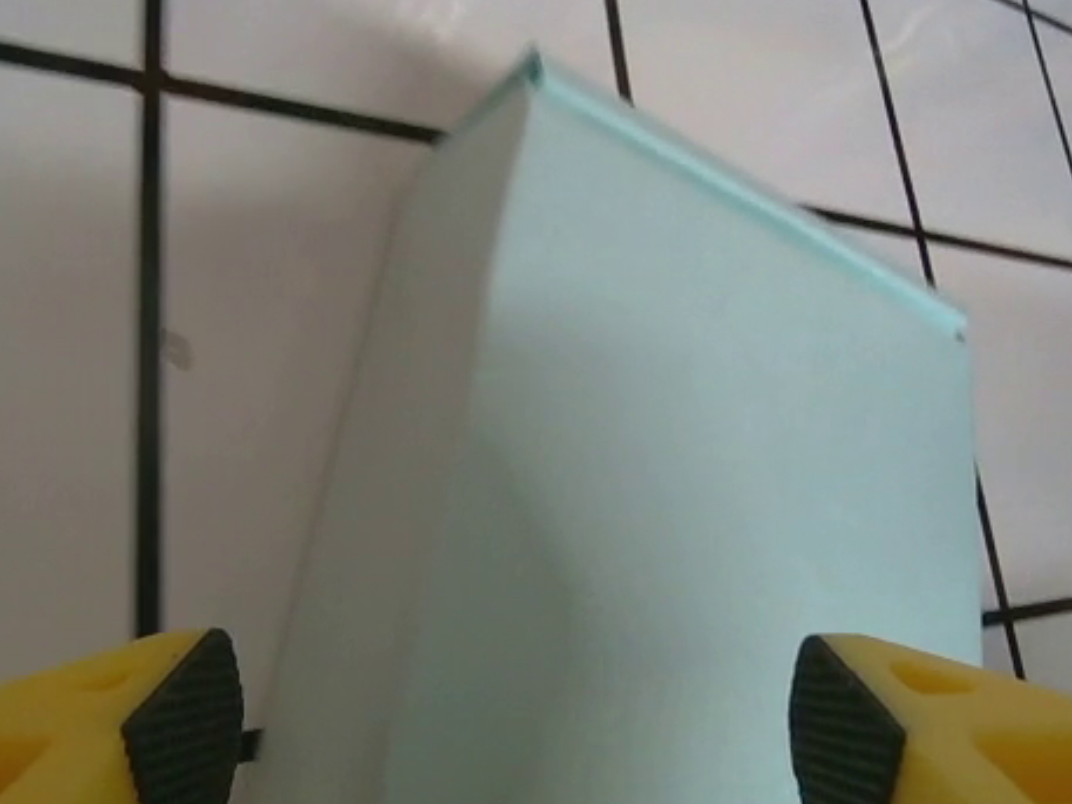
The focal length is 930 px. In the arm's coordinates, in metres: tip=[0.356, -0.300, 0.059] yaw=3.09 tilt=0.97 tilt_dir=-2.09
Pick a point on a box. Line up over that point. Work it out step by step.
Box: at (672, 544)
Spot straight below the gripper: (455, 676)
Gap right in the image ≈ 0.032 m
Gap up in the image ≈ 0.017 m
Image right, in the arm's axes = (cos(yaw), sin(yaw)) = (cos(3.09), sin(3.09)) = (-0.999, 0.052)
Image up, in the arm's axes = (-sin(yaw), cos(yaw)) = (-0.052, -0.999)
Move = gap right × image right + gap up × image up = 0.032 × (-0.999, 0.052) + 0.017 × (-0.052, -0.999) = (-0.033, -0.015) m
Target = tip + move = (0.356, -0.300) + (-0.033, -0.015) = (0.323, -0.315) m
Distance to move = √((-0.033)² + (-0.015)²) = 0.036 m
Lined up before moving (within 0.02 m)? 0.036 ≥ 0.02, so no
